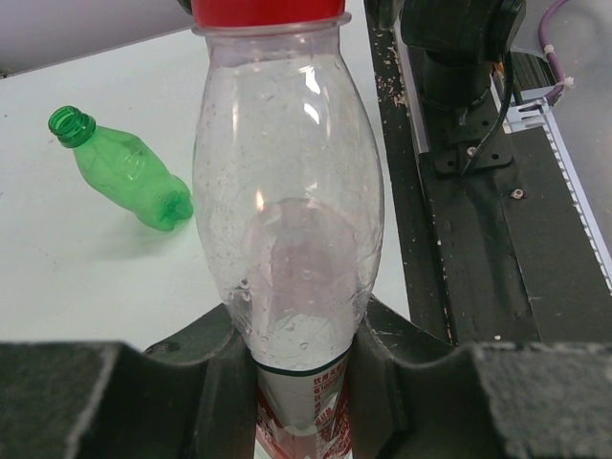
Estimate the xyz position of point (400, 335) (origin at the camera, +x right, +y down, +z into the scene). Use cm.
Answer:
(2.0, 2.3, 8.4)

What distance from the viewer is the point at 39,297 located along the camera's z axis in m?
0.419

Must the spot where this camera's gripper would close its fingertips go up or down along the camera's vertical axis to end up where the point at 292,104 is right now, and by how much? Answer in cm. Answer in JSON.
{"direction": "up", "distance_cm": 4.3}

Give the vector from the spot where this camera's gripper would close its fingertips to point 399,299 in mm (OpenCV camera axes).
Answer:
(80, 41, 176)

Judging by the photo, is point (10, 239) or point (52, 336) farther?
point (10, 239)

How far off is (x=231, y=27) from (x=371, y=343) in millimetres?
70

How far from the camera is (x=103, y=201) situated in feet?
1.505

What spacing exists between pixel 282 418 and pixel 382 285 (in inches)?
9.54

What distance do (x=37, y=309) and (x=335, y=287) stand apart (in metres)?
0.458

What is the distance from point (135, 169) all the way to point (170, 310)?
0.141 meters

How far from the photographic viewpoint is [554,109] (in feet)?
1.199

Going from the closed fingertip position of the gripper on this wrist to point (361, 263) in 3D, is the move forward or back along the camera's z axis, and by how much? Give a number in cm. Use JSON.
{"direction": "back", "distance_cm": 6.0}

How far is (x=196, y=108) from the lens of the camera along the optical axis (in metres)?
0.490

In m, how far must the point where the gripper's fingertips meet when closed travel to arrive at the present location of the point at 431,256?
0.221

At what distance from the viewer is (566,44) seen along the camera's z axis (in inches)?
15.51

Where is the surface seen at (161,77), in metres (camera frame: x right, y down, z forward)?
(-0.214, -0.223, 0.536)

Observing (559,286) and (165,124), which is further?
(165,124)

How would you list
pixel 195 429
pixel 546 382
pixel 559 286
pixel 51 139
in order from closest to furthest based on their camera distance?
pixel 546 382 → pixel 195 429 → pixel 559 286 → pixel 51 139

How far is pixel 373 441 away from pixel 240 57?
0.085 meters

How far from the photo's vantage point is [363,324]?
94 millimetres

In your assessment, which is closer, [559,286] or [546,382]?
[546,382]

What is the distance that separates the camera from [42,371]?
0.033 meters

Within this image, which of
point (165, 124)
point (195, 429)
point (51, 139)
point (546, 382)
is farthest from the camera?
point (51, 139)

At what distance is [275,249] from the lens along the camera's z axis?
7.8 cm

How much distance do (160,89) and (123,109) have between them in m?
0.059

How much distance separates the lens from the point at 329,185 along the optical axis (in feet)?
0.256

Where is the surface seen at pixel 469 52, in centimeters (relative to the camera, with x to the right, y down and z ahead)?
(12.4, -14.0, 28.7)
